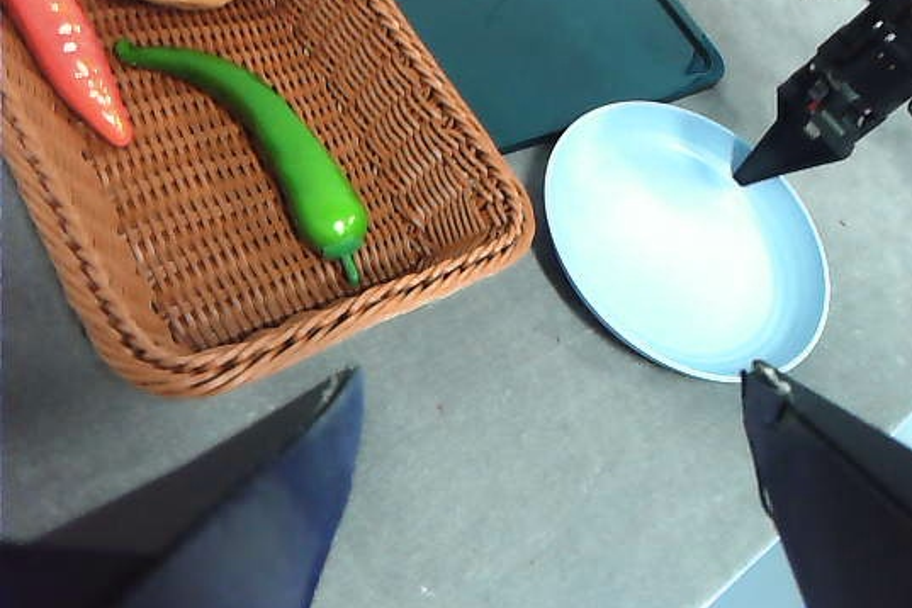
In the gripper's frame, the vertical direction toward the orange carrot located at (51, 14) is up.
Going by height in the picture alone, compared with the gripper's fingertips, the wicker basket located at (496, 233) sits higher.
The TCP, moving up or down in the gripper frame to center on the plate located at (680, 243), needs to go 108 mm down.
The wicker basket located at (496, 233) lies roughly 245 mm from the fingertips.
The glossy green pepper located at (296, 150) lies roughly 280 mm from the fingertips.
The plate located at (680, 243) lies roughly 372 mm from the fingertips.
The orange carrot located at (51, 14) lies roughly 340 mm from the fingertips.
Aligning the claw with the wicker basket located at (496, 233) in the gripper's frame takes 29 mm to the left and 59 mm down.
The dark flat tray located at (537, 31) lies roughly 446 mm from the fingertips.
